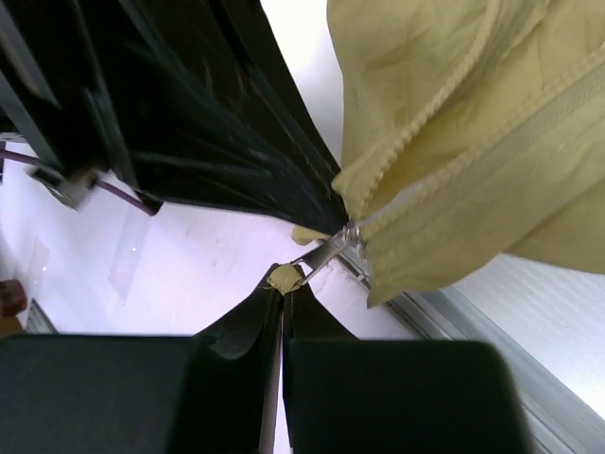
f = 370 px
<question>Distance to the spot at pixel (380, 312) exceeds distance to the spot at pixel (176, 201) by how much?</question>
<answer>0.112 m</answer>
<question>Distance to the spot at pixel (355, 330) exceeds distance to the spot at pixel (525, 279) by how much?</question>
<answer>0.066 m</answer>
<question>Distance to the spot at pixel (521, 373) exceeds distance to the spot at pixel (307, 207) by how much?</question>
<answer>0.074 m</answer>
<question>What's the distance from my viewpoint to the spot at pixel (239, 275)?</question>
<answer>0.324 m</answer>
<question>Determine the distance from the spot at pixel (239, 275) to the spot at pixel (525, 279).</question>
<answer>0.216 m</answer>
